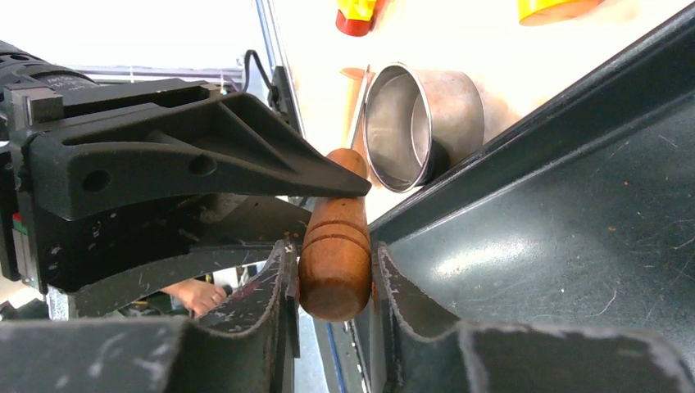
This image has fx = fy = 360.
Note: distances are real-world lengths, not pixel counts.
est. distance the point at [355, 174] to the point at [365, 365] = 0.251 m
est. distance the point at [548, 160] to the point at [271, 192] = 0.117 m
est. distance the point at [388, 354] to the point at [563, 72] = 0.133 m
measured depth of the point at [388, 354] = 0.070 m
camera proximity the point at [548, 160] vs the point at [355, 174] = the point at [548, 160]
